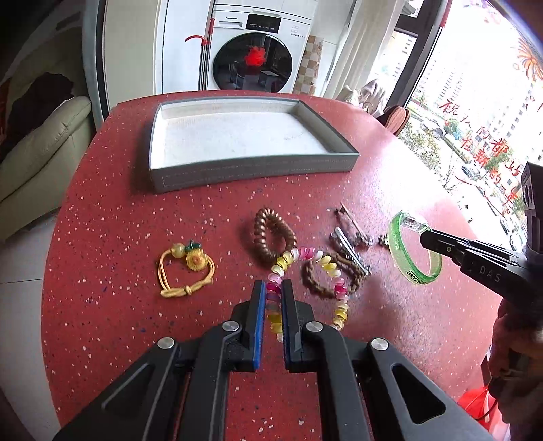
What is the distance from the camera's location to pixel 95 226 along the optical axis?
0.602 ft

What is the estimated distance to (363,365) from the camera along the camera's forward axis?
6.0 centimetres

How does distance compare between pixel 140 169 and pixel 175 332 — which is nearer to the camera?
pixel 175 332

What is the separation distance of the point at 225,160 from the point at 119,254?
0.16m

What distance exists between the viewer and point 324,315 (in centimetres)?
18.6

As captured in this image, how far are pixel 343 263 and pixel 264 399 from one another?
15.9cm

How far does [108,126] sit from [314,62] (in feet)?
4.59

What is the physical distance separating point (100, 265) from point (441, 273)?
46.3cm

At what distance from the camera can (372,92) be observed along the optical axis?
790mm

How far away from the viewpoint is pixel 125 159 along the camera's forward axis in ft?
0.83

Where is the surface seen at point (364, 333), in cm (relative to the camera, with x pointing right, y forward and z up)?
(9.2, 18.2, -10.4)

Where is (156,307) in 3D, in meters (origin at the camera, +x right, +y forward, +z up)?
(-0.105, 0.158, -0.068)

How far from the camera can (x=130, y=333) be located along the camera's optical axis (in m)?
0.14

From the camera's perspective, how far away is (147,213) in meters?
0.21

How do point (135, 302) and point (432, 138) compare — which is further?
point (432, 138)

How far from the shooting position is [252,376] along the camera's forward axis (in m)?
0.14

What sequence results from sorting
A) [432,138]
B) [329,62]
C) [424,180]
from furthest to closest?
[432,138] > [329,62] > [424,180]
